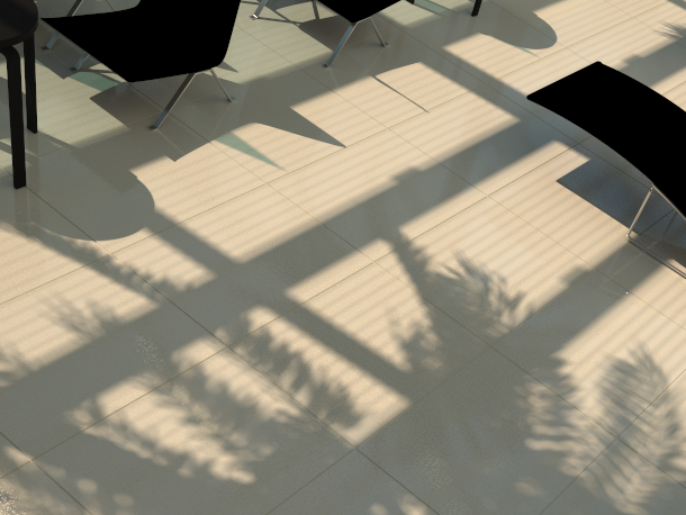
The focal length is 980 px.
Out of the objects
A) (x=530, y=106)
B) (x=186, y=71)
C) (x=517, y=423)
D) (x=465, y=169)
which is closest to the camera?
(x=517, y=423)

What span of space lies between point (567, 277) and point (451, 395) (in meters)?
1.38

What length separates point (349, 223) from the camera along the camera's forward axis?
19.0 feet

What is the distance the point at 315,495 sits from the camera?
4.16 metres

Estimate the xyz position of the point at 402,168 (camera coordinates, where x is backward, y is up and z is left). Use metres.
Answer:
(-6.35, 0.53, -0.37)

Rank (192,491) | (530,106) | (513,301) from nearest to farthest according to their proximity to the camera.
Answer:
(192,491) → (513,301) → (530,106)

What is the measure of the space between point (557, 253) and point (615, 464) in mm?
1661

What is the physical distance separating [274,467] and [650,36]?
19.7 ft

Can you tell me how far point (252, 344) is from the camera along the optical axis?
483cm

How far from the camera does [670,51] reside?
8655 millimetres

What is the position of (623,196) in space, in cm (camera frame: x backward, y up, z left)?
(-670, 39, -185)

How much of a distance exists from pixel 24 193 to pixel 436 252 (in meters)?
2.22

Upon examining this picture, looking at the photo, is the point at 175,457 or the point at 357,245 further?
the point at 357,245

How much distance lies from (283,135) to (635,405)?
8.85 ft

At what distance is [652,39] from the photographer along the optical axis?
874 cm

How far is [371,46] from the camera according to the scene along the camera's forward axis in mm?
7483

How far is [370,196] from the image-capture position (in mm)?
6039

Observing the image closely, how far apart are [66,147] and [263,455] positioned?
92.3 inches

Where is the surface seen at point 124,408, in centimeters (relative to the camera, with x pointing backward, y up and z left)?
(-433, -65, 96)

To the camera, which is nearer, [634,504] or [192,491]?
[192,491]

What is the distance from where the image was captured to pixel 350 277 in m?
5.40

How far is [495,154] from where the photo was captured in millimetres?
6732

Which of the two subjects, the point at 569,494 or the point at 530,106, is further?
the point at 530,106
